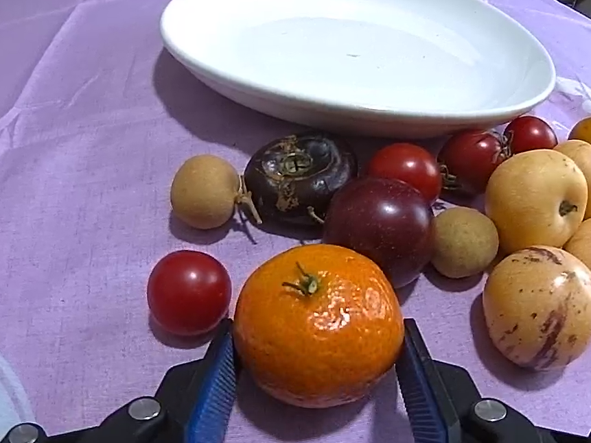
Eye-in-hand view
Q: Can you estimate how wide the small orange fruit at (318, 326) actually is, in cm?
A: I'd say 4.2 cm.
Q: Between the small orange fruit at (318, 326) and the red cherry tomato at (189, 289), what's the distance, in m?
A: The distance is about 0.048 m.
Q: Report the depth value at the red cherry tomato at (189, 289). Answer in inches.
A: Estimated at 4.7 in.
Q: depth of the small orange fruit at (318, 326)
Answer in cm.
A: 9.2 cm or so.
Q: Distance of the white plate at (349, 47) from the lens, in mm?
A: The white plate at (349, 47) sits about 270 mm away.
